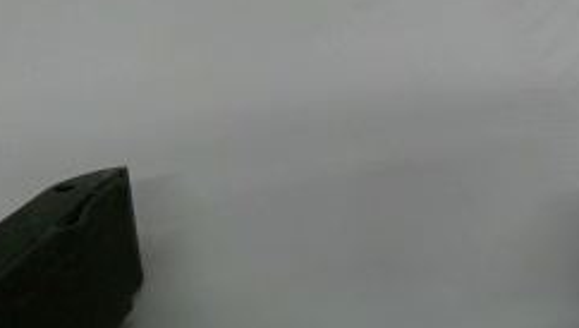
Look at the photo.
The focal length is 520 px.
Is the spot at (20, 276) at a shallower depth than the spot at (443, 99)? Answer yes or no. yes
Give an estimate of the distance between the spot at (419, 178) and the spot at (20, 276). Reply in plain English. In the real scene, the spot at (419, 178) and the spot at (20, 276) are separated by 7.8 cm, point to point.
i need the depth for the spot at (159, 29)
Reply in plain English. From the look of it, the spot at (159, 29) is 13.8 cm from the camera.
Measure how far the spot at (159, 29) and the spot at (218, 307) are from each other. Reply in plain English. The direct distance between the spot at (159, 29) and the spot at (218, 307) works out to 7.3 cm.
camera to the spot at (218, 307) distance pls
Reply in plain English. The distance from the camera to the spot at (218, 307) comes out to 10.6 cm.
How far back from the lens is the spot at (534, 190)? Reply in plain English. From the look of it, the spot at (534, 190) is 10.9 cm from the camera.
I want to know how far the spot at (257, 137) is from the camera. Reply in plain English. The spot at (257, 137) appears at a camera distance of 12.2 cm.
